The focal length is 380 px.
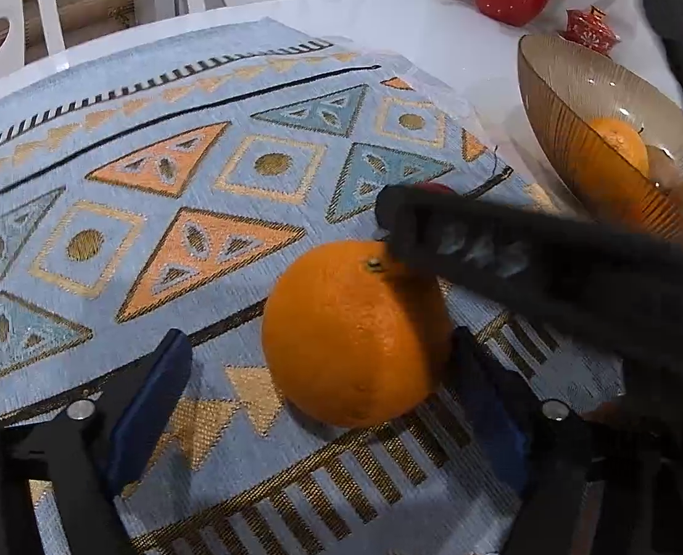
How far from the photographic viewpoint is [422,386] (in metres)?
0.102

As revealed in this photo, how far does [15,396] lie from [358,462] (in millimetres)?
131

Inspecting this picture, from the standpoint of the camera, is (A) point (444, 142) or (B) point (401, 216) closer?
(B) point (401, 216)

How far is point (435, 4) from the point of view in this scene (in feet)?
1.601

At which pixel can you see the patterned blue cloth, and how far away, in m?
(129, 233), 0.149 m

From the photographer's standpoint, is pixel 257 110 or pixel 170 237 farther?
pixel 257 110

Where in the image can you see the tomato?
(432, 187)

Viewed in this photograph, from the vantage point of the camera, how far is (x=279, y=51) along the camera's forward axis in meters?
0.270

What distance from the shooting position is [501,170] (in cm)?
20.8

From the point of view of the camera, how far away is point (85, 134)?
17.5 centimetres

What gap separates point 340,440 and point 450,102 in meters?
0.235

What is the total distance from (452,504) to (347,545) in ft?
0.124

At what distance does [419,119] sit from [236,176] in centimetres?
12.5

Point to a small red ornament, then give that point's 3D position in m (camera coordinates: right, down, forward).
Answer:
(587, 29), at (0.403, -0.371, 0.412)

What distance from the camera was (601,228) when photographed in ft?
0.154

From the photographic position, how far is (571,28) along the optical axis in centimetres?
43.9

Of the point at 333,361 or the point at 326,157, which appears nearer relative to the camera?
the point at 333,361

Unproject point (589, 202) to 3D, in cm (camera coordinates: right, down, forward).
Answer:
(15.0, -4.0, 19.1)

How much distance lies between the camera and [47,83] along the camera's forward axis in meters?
0.228

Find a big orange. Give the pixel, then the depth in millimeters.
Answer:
(351, 332), 94 millimeters

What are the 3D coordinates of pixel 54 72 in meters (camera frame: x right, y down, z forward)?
(-0.271, -0.186, 0.244)
